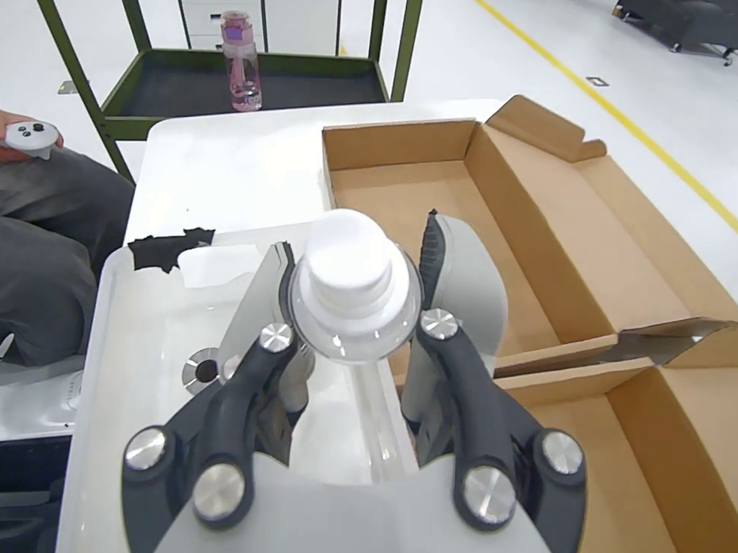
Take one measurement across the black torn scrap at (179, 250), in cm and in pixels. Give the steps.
Actual span ≈ 6.2 cm
Edges: (133, 258), (210, 245)
Span in pixels = √((210 - 133)² + (258 - 245)²) = 78 px
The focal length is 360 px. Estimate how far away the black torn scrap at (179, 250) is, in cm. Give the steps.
Distance = focal length · actual span / span in pixels = 360 · 6.2 / 78 = 28.6 cm
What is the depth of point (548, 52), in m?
2.406
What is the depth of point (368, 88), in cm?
100.9
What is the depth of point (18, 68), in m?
1.713
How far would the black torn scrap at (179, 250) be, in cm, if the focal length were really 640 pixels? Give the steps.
Distance = focal length · actual span / span in pixels = 640 · 6.2 / 78 = 50.9 cm
